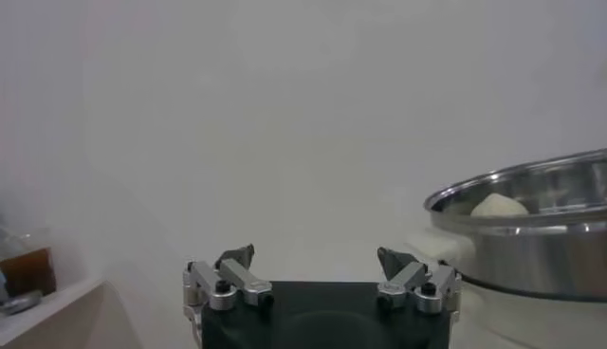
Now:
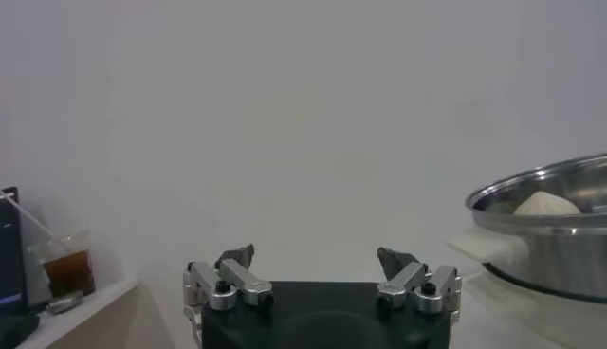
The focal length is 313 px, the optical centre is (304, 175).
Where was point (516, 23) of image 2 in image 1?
[480, 34]
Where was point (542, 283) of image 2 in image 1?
[486, 279]
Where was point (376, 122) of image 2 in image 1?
[346, 124]
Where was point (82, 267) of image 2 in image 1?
[42, 266]
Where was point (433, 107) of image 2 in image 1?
[402, 111]
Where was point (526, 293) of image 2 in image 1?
[474, 289]
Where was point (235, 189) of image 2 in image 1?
[206, 187]
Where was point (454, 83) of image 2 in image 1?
[422, 89]
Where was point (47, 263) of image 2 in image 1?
[5, 261]
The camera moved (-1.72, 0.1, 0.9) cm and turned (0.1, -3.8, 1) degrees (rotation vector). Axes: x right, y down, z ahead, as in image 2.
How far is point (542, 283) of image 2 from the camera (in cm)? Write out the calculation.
Match in image 1: (486, 279)
Lens distortion: small
Without the rotation = (486, 279) rotated by (-0.1, 3.8, -1) degrees = (517, 281)
Disparity in x = 517 - 542 = -25 px
Pixels from centre = 517 - 304 = 213 px
Depth = (focal length · move right - pixels from centre · move ahead) / disparity = (313 · (-1.72) - 213 · 0.9) / (-25) = (-538.36 - 191.7) / (-25) = -730.06 / (-25) = 29.2 cm
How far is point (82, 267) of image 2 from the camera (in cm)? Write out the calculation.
Match in image 1: (42, 266)
Lens distortion: small
Without the rotation = (42, 266) rotated by (-0.1, 3.8, -1) degrees = (77, 266)
Disparity in x = 77 - 82 = -5 px, too small to triangulate
Estimated depth ≈ 60.3 cm
